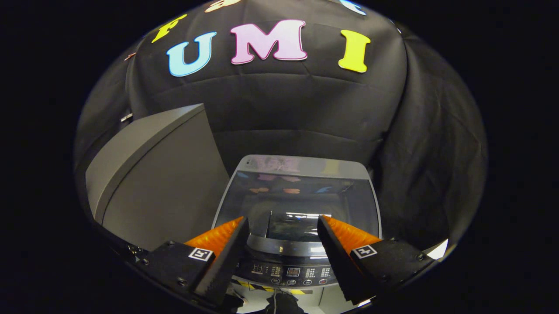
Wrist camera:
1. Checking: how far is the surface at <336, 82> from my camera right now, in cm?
Roughly 51.0 centimetres.
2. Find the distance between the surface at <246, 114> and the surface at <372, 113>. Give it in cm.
Close to 64.6 centimetres.
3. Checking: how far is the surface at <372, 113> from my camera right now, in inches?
Close to 23.5 inches.
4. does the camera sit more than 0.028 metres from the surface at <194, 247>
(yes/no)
yes
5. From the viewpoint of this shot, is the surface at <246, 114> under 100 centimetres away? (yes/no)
yes
